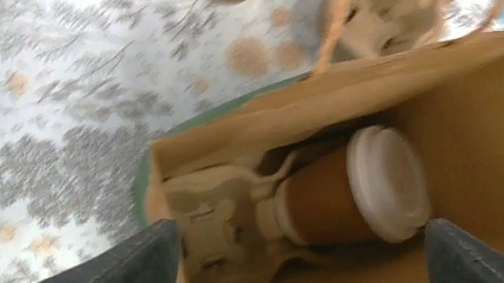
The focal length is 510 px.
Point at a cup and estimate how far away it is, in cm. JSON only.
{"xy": [352, 200], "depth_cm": 36.1}
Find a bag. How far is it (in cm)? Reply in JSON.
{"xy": [485, 95], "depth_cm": 31.6}
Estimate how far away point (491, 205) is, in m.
0.338
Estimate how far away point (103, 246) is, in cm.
41.4
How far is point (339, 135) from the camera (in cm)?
44.4
